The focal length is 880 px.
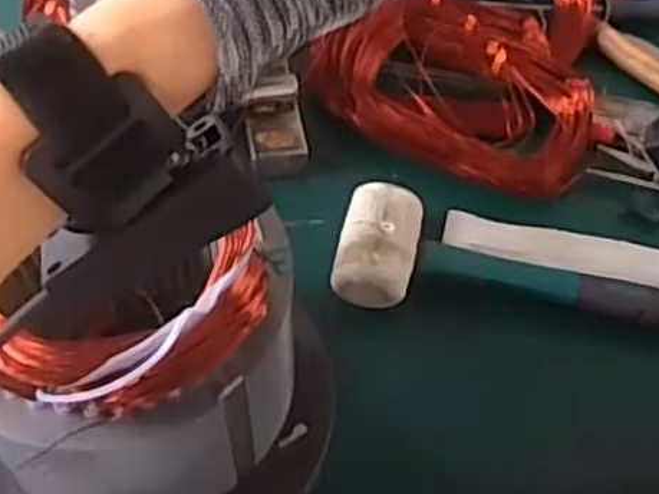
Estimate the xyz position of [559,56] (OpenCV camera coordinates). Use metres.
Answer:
(0.181, -0.149, 0.668)

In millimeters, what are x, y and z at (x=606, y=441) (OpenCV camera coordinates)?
(170, 119, 533)

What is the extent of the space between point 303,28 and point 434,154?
379mm

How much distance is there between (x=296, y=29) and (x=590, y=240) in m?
0.358

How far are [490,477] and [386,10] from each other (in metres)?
0.325

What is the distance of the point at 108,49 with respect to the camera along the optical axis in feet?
0.704

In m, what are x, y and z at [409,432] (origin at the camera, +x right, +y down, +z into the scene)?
(0.049, 0.111, 0.531)

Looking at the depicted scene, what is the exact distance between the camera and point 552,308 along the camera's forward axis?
1.792 feet

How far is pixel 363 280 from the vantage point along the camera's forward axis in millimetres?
520

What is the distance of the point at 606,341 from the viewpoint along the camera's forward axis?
541 millimetres

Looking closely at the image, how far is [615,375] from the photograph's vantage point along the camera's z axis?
53.8 cm

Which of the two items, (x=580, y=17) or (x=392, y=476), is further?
(x=580, y=17)

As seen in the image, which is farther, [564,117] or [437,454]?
[564,117]

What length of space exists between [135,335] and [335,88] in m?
0.337

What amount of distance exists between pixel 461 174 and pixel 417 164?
0.108 ft

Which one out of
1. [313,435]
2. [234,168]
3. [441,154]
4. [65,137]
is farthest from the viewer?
[441,154]

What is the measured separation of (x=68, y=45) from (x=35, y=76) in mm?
11

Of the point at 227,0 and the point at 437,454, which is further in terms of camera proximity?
the point at 437,454

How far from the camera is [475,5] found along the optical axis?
657mm

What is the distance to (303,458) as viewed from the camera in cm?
49.4

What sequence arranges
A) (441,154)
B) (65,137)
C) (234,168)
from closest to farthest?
(65,137) < (234,168) < (441,154)

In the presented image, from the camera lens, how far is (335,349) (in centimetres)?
53.3

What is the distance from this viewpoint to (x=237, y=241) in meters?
0.367
